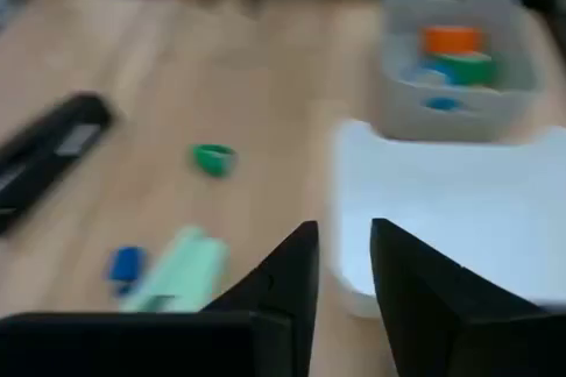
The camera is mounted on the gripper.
- Is a small rightward camera yaw a good way to centre the black stapler?
- No
- Is it false that the black stapler sits left of the photo's centre?
- No
